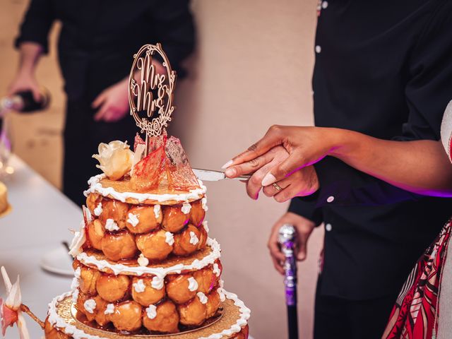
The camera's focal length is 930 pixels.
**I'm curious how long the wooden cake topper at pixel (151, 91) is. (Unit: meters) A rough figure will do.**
0.17m

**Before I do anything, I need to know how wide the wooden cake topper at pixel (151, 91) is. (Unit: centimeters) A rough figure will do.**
7cm

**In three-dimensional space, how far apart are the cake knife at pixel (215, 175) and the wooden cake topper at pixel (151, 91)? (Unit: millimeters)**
172mm

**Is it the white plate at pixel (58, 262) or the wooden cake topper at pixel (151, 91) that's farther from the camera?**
the white plate

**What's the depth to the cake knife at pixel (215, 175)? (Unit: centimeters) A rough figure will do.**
152cm

